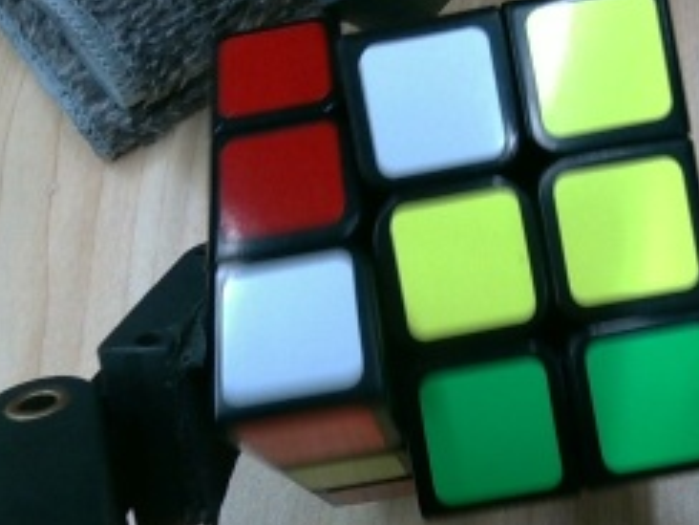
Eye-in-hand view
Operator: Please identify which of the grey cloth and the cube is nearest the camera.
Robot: cube
